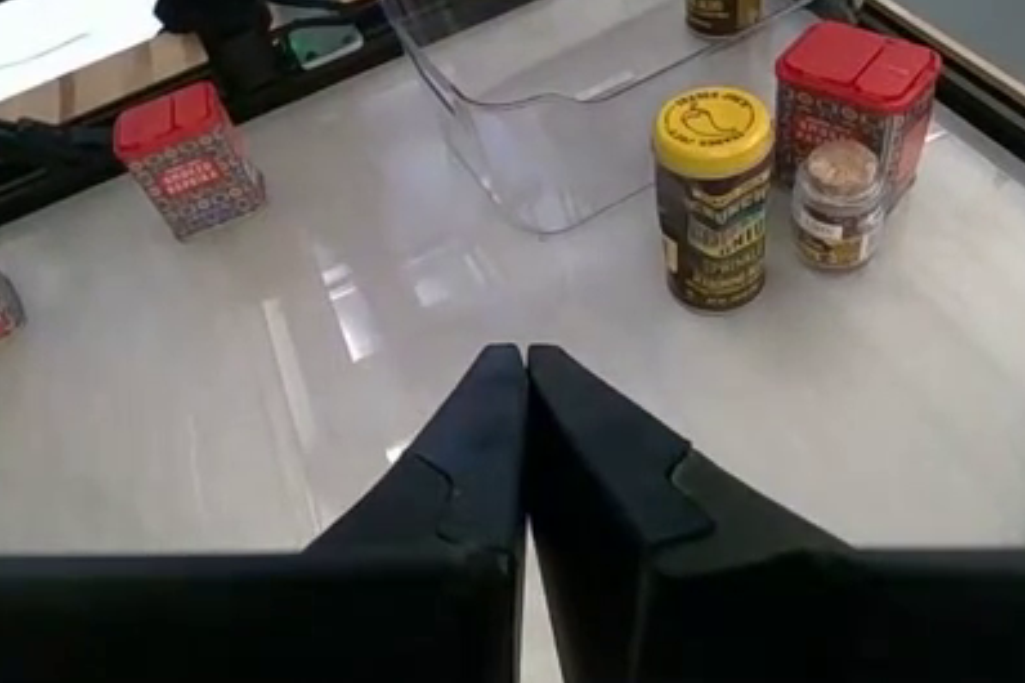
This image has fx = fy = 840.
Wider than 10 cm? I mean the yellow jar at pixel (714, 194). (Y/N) N
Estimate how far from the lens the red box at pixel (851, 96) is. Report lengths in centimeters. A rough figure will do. About 39 cm
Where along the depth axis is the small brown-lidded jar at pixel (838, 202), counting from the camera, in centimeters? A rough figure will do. About 39 cm
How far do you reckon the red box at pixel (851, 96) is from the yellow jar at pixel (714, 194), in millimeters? About 92 mm
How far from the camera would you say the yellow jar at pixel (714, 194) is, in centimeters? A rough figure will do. About 36 cm
